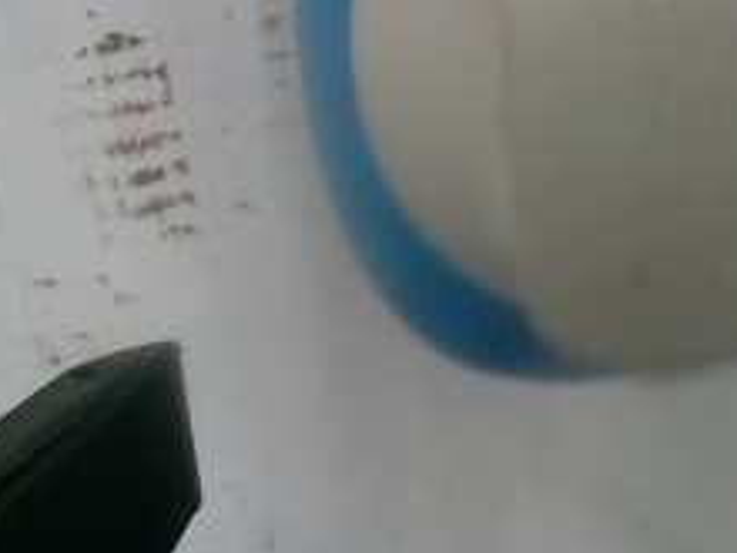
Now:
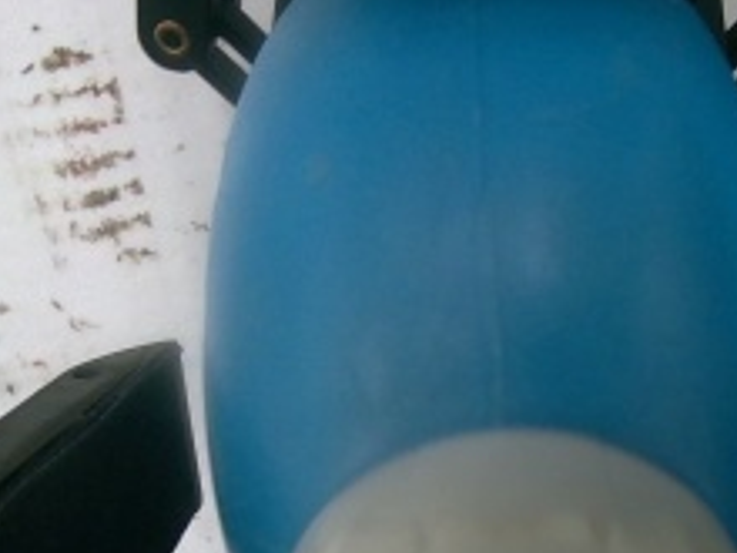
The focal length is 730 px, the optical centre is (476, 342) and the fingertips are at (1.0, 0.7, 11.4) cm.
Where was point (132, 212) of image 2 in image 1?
[177, 191]
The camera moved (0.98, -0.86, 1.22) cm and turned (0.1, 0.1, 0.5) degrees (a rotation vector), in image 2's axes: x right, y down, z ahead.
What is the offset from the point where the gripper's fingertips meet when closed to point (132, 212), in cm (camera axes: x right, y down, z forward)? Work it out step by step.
Same point in image 1: (177, 191)
Lens distortion: small
With the camera's turn undone = (177, 191) rotated by (-0.1, -0.1, -0.5) degrees = (174, 195)
Parallax in x = 174 − 132 = 42 px
Pixels from centre = 174 − 476 = -302 px
Depth = (focal length × move right − pixels from centre × move ahead) ÷ parallax = (730 × 0.98 − (-302) × 1.22) ÷ 42 = (715.4 − (-368.44)) ÷ 42 = 1083.84 ÷ 42 = 25.8 cm
Right of the camera = (x − centre x) × depth ÷ focal length = (132 − 476) × 25.8 ÷ 730 = -12.2 cm
Down from the camera = (y − centre y) × depth ÷ focal length = (212 − 342) × 25.8 ÷ 730 = -4.6 cm
From the fingertips = (right, down, depth) − fingertips = (-12.2, -4.6, 25.8) − (1.0, 0.7, 11.4) = (-13.2, -5.3, 14.4) cm
Would closing now pinch that exact spot? no
